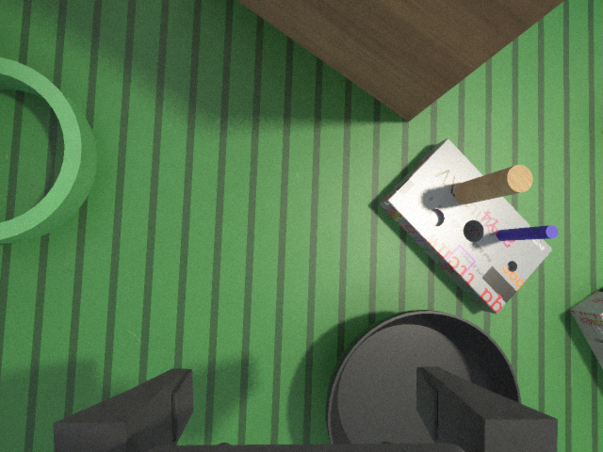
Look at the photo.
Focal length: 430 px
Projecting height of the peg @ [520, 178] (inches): 2in
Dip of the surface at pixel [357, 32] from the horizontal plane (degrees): 90 degrees
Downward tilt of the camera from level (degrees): 81 degrees
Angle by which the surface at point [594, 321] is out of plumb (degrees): 0 degrees
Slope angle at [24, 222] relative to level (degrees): 0 degrees
